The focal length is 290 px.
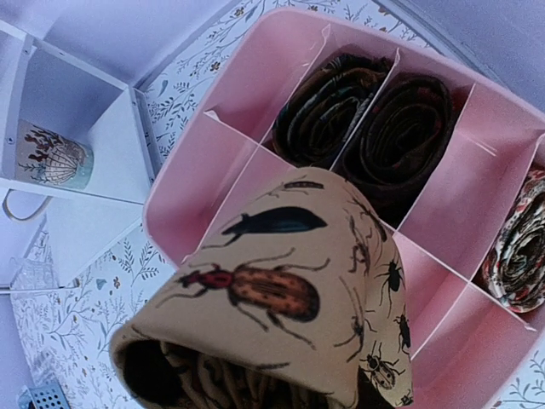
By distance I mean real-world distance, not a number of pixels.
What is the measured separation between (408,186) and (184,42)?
384mm

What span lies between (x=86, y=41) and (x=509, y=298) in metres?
0.53

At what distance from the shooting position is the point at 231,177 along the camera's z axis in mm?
284

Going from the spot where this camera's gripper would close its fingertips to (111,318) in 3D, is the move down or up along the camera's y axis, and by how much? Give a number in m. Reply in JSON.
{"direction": "down", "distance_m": 0.124}

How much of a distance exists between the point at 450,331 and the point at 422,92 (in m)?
0.19

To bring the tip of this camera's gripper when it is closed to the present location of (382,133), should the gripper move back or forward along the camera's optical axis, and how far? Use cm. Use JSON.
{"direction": "forward", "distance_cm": 10.1}

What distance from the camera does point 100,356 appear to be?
0.38 m

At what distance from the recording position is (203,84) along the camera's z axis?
34.8 cm

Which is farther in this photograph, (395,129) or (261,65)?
(261,65)

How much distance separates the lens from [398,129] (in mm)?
200

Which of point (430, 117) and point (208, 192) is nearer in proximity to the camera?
point (430, 117)

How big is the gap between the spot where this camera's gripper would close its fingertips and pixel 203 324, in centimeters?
5.4

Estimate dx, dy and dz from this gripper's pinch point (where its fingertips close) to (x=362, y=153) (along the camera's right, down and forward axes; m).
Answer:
(0.057, -0.085, 0.093)

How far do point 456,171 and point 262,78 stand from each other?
192 mm

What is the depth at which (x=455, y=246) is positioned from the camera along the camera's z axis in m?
0.21

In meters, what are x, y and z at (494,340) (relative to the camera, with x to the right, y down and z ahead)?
(0.164, 0.103, 0.156)

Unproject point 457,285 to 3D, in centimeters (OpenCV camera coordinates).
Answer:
(12.8, 5.8, 16.9)

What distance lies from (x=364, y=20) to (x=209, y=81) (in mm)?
202

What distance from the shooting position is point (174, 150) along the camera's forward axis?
23.5 cm

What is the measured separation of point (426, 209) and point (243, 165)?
17.5 cm

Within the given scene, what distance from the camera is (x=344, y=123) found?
8.79 inches

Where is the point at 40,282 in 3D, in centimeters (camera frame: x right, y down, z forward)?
(-45.1, 15.4, 42.1)

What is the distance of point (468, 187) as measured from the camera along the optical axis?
0.21m

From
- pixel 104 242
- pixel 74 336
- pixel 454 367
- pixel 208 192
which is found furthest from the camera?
pixel 74 336

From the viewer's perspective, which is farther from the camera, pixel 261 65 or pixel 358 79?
pixel 261 65

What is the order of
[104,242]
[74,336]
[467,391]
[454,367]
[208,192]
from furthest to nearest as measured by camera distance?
1. [74,336]
2. [104,242]
3. [208,192]
4. [454,367]
5. [467,391]

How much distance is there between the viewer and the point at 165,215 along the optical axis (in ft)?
0.82
